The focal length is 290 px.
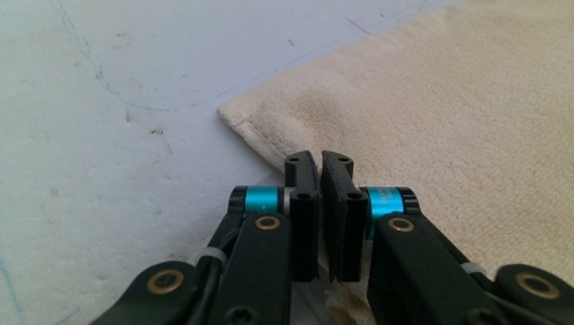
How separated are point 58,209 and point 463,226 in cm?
14.8

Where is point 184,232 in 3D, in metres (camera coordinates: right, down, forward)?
(-0.035, 0.024, 0.101)

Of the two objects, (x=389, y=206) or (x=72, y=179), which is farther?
(x=72, y=179)

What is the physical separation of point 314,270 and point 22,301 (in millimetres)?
87

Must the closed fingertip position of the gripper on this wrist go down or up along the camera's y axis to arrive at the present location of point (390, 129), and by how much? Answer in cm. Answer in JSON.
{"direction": "up", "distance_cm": 2.1}

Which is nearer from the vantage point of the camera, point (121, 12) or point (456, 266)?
point (456, 266)

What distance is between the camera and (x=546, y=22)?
0.191 m

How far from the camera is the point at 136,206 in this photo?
0.104 metres

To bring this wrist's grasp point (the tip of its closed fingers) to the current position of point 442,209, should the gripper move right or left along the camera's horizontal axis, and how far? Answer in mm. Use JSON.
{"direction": "right", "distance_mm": 49}

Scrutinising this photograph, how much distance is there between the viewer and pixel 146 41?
0.482 ft

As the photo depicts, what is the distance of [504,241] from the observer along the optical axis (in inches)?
4.38

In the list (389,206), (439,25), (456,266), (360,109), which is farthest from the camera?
(439,25)

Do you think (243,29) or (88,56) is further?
(243,29)

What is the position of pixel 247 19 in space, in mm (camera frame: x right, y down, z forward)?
(-22, -80, 163)

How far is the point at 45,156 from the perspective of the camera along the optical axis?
111 millimetres

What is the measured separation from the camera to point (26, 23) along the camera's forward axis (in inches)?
5.72

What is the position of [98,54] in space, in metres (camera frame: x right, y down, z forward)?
(-0.090, -0.052, 0.139)

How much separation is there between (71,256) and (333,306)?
84mm

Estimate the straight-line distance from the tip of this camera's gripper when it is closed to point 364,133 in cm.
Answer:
2.8

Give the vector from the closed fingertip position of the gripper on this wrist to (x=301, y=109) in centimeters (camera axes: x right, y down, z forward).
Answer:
(-0.4, -2.9, 0.3)

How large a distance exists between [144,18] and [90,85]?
52 mm

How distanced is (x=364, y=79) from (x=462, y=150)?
5.6 cm

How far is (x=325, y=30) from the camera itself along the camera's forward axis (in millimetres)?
165

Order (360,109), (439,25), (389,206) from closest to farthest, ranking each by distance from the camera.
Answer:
(389,206) → (360,109) → (439,25)

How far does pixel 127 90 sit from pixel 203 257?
9.9 centimetres

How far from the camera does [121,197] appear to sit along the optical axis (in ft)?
0.346

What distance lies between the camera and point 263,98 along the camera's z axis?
125 mm
